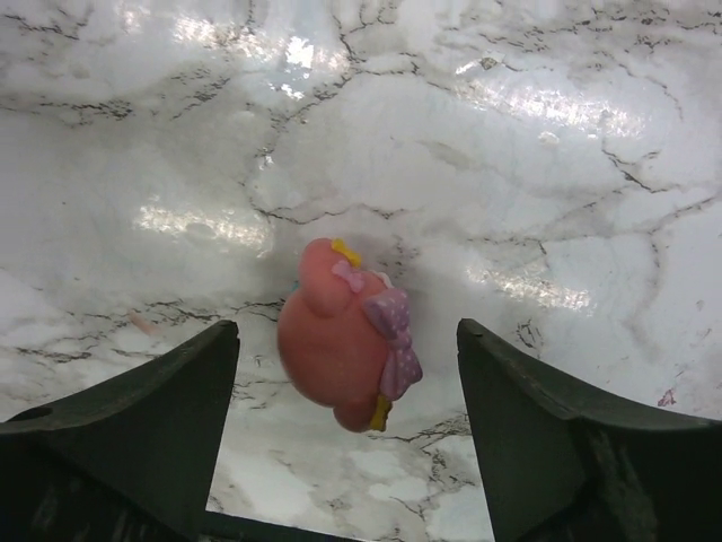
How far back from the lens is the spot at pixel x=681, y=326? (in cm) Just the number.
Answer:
17.5
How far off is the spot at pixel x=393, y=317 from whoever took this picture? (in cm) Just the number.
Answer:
11.7
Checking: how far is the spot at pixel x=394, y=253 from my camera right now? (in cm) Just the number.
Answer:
16.7
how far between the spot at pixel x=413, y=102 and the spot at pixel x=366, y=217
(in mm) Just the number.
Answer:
43
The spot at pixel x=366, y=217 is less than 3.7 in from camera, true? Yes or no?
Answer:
No
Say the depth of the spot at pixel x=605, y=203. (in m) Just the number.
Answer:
0.160
